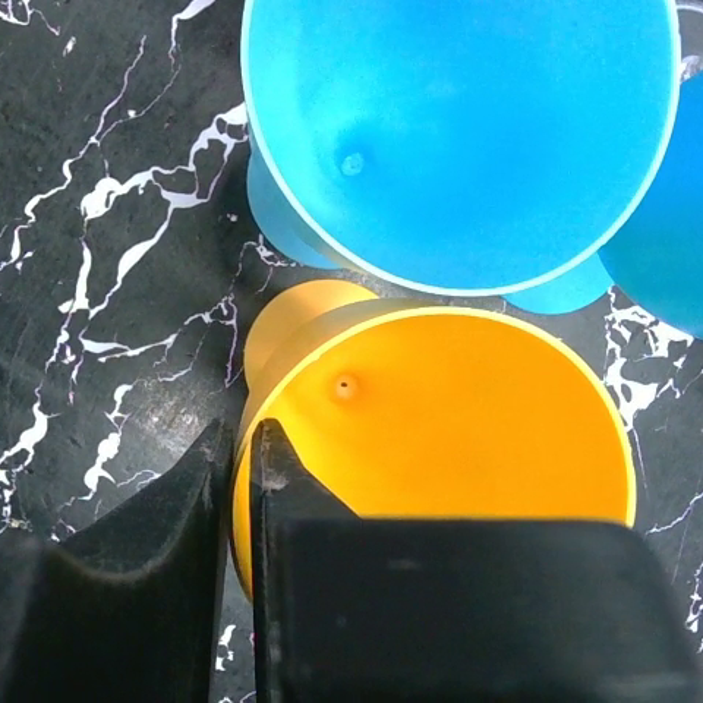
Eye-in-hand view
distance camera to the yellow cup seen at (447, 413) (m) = 0.18
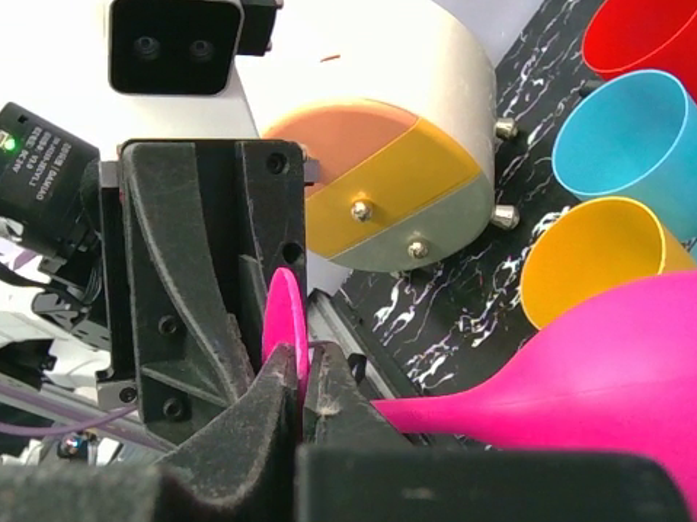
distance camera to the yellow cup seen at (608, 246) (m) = 0.37
